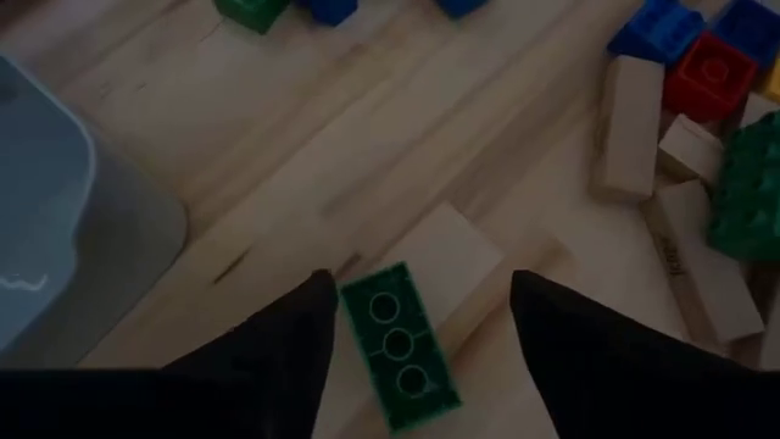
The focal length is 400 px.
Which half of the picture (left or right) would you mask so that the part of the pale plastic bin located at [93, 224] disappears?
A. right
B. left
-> B
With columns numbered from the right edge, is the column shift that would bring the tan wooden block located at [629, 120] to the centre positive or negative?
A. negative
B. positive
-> B
